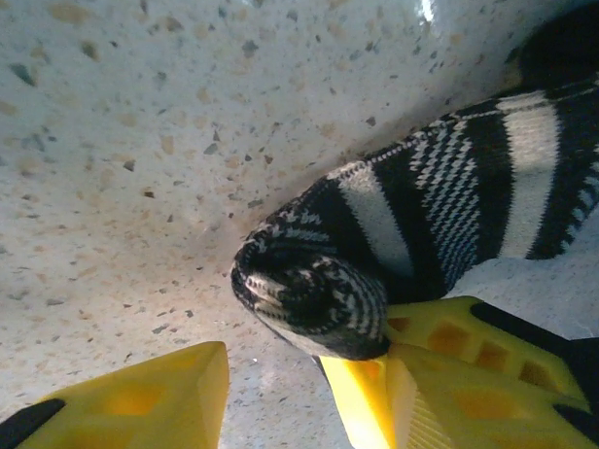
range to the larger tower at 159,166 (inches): Not in view.
